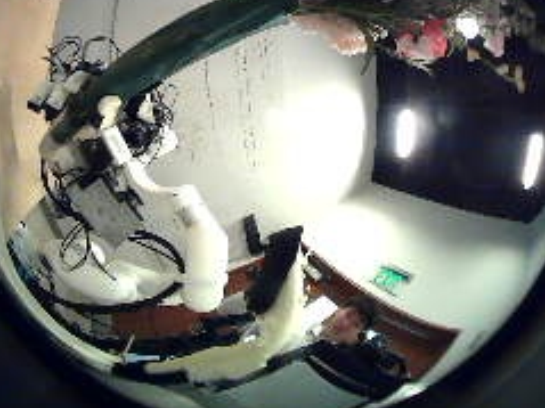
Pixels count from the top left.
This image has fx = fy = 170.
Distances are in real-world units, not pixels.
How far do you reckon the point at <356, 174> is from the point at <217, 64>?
Measured in 3D, the distance from the point at <356, 174> to the point at <217, 64> is 2.00 m.
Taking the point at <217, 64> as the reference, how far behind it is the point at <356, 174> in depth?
Relative to the point at <217, 64>, the point at <356, 174> is further back by 1.32 m.
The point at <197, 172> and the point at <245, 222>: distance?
The actual distance between the point at <197, 172> and the point at <245, 222> is close to 0.61 m.
